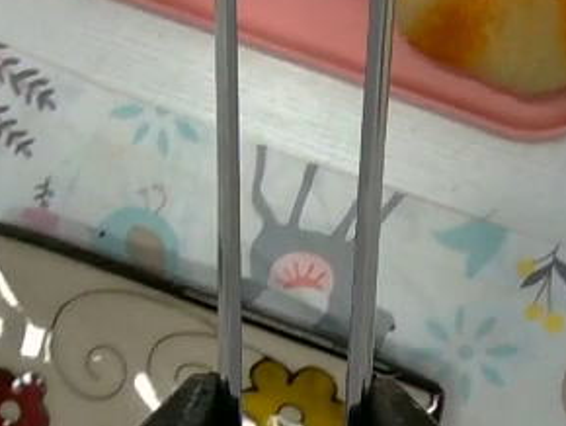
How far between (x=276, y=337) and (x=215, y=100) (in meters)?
0.102

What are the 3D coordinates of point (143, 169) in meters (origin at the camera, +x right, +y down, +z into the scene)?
(-0.060, -0.018, 0.335)

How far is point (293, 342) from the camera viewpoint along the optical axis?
0.987 ft

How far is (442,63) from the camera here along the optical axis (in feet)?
1.000

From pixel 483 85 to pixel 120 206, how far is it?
159 millimetres

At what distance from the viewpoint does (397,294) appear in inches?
12.24

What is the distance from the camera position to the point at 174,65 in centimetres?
33.2

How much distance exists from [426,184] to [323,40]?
7.1 centimetres

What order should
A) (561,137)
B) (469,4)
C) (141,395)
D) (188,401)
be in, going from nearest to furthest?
(188,401), (469,4), (561,137), (141,395)

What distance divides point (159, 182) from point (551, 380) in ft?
0.594

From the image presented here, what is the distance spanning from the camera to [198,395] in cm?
12.5

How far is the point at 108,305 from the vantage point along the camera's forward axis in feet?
1.061

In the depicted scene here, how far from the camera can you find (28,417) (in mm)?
336

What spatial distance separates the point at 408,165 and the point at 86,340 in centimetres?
15.5

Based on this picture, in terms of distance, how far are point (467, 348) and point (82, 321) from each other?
162 mm

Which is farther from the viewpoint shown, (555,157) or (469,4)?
(555,157)

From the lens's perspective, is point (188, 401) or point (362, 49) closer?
point (188, 401)

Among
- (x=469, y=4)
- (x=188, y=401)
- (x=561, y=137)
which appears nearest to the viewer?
(x=188, y=401)

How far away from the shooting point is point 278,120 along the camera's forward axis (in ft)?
1.058

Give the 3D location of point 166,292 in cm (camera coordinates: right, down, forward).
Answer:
(-4.7, 3.3, 31.4)

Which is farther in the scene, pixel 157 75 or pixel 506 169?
pixel 157 75

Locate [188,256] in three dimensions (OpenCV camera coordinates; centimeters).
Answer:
(-4.0, 1.9, 33.0)

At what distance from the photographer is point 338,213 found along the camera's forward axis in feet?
1.039
